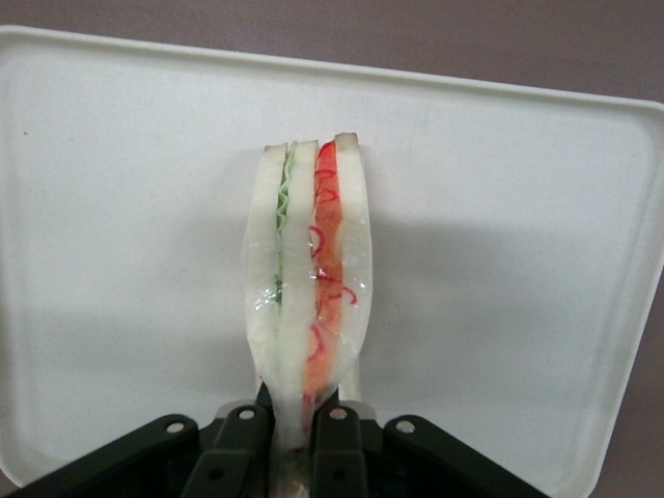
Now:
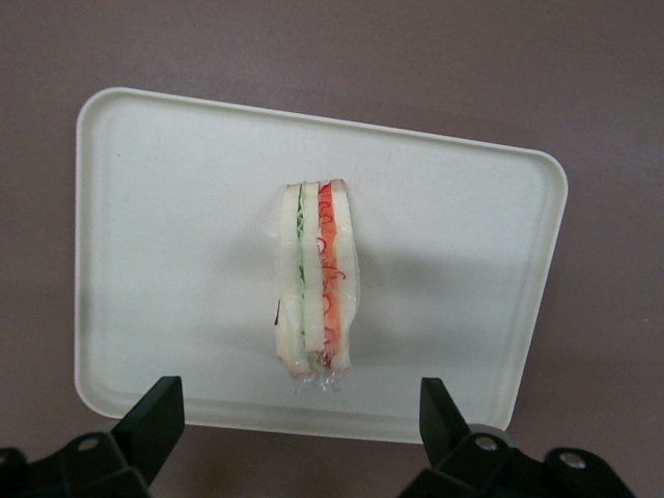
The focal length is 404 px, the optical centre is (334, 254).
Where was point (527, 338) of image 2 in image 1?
[623, 371]
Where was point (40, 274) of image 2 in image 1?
out of view
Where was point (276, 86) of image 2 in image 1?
[252, 18]
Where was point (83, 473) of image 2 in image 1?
on the gripper
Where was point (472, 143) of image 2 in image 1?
[549, 93]
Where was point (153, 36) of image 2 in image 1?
out of view
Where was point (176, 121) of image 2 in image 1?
[107, 79]
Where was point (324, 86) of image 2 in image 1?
[324, 15]
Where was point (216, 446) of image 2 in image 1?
out of view
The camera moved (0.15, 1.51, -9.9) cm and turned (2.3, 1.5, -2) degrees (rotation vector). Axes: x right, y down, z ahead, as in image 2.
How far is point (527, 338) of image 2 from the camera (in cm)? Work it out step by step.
In image 1: (623, 371)
Lens distortion: small
Without the rotation = (623, 371) rotated by (-2.3, -1.5, 2) degrees = (606, 396)
Disparity in x = 606 - 527 = 79 px
Pixels from centre = 606 - 334 = 272 px
Depth = (focal length * move right - pixels from centre * move ahead) / disparity = (404 * 0.15 - 272 * (-9.9)) / 79 = (60.6 - (-2692.8)) / 79 = 2753.4 / 79 = 34.9 cm
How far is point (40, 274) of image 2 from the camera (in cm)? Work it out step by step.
In image 1: out of view, so can't triangulate
Depth ≈ 32.0 cm
